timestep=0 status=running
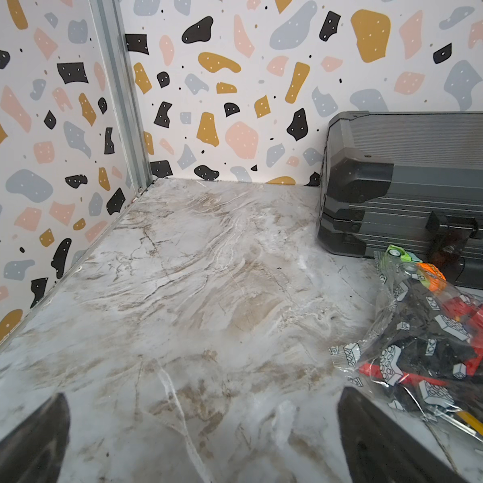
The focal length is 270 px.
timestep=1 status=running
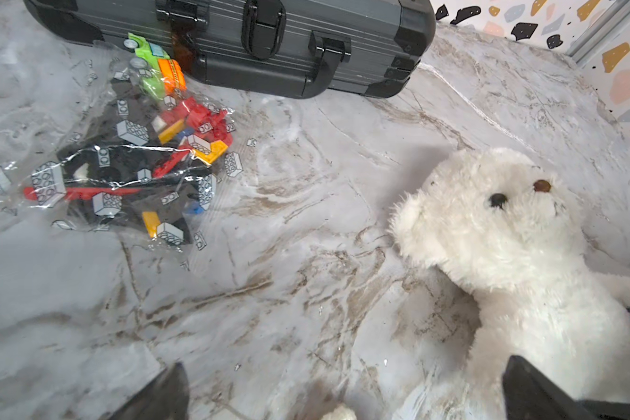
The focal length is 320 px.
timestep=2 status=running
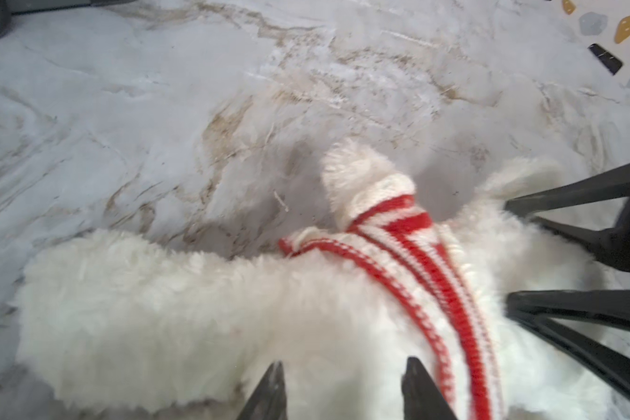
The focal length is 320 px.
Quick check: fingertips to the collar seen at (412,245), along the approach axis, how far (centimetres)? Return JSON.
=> {"answer_cm": 5.5}
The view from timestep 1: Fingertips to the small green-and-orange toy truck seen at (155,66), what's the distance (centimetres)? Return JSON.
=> {"answer_cm": 26.1}
